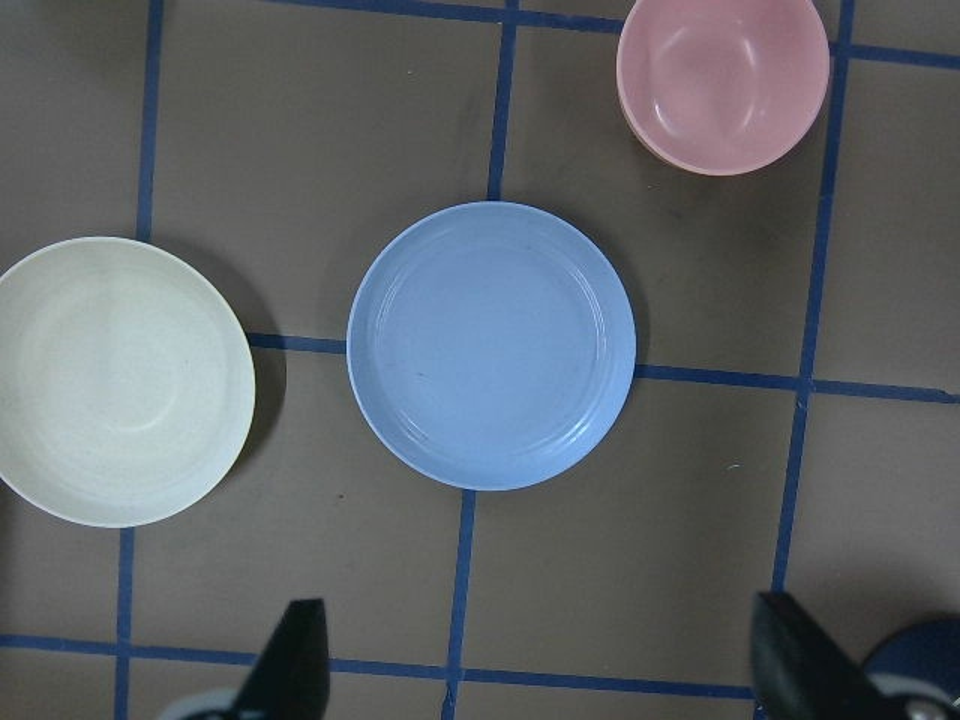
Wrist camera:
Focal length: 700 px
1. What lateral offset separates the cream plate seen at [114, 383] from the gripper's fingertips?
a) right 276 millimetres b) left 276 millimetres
b
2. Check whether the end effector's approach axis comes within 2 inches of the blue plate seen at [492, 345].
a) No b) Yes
b
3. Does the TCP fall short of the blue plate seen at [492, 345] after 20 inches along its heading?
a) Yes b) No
b
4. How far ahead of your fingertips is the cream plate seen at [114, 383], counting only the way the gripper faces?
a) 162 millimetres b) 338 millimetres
b
